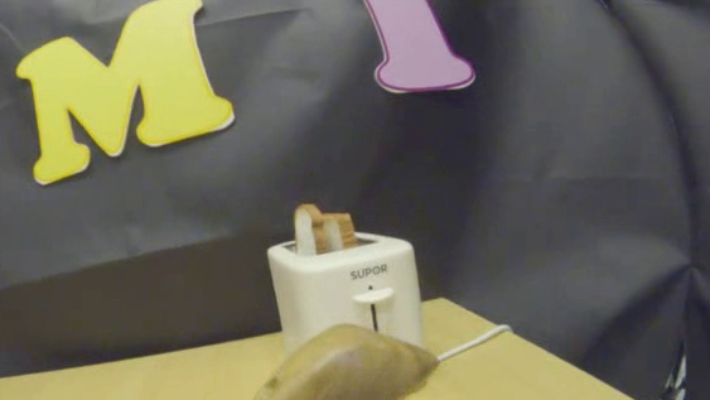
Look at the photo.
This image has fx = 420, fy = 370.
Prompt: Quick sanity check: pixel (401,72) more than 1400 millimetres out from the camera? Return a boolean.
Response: False

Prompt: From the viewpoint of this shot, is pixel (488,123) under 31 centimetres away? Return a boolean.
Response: False

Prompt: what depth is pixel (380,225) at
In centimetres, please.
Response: 62.1 centimetres.

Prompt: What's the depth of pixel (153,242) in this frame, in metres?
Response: 0.561 metres.

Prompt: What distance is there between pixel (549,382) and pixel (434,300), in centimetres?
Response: 30.0 centimetres.

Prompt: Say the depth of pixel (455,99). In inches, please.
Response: 24.6 inches.

